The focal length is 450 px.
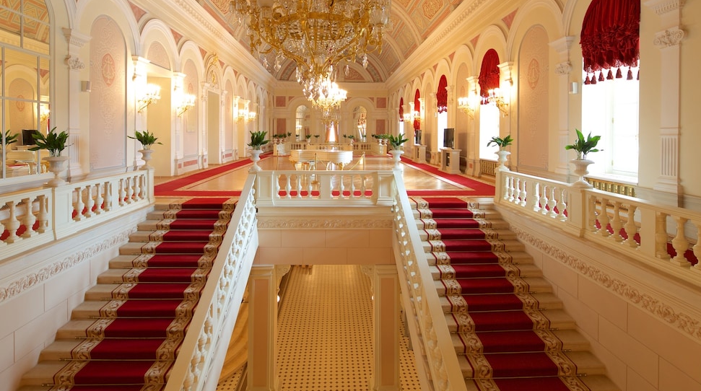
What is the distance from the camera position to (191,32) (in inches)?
530

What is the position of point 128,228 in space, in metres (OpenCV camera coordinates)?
(-3.44, 0.51, 6.90)

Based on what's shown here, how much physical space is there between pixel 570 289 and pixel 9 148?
7.99 metres

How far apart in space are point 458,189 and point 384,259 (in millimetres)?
3044

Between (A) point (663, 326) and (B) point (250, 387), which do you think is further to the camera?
(B) point (250, 387)

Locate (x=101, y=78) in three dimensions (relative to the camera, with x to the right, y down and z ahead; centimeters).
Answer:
(-493, -232, 877)

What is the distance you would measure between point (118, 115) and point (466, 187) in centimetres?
788

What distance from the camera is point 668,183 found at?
19.0ft

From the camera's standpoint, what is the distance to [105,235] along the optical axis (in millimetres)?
6219

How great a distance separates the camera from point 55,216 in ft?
17.1

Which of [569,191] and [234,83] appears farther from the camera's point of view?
[234,83]

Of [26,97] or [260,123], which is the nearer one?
[26,97]

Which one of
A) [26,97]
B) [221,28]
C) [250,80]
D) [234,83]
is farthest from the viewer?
[250,80]

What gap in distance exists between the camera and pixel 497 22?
37.5ft

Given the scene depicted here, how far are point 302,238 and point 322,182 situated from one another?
40.2 inches

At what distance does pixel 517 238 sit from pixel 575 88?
9.95 ft

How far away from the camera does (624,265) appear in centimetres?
461

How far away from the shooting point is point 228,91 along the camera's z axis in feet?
59.6

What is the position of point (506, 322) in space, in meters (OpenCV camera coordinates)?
(1.90, 1.55, 5.52)

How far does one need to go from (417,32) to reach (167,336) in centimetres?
1619

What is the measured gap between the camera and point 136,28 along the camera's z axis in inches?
397

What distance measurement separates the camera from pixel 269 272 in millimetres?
7957

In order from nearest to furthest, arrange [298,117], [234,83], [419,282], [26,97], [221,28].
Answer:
[419,282], [26,97], [221,28], [234,83], [298,117]
